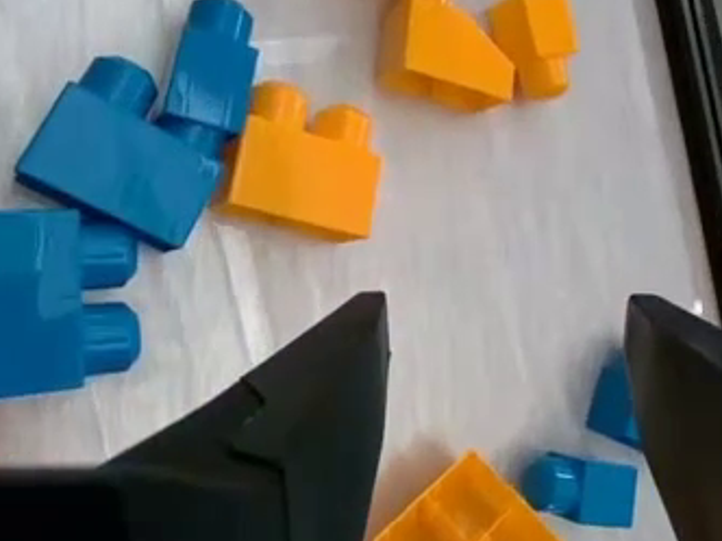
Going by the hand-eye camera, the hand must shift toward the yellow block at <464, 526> down.
